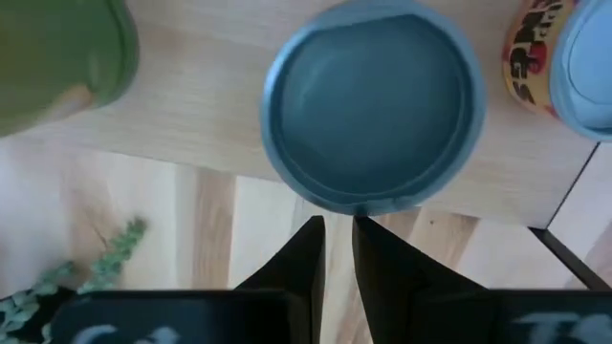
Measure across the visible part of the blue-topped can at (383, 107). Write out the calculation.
Real span ~ 7.8 cm
Edge pixels: (262, 107), (485, 107)
Span in the image = 485 - 262 = 223 px
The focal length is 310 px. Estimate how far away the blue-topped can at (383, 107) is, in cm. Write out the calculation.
Distance = focal length * real span / span in the image = 310 * 7.8 / 223 = 10.8 cm
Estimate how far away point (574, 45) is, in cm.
10.2
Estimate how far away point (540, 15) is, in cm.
11.4
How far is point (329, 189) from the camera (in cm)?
11.8
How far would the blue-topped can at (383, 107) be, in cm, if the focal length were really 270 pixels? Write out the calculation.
Distance = focal length * real span / span in the image = 270 * 7.8 / 223 = 9.4 cm
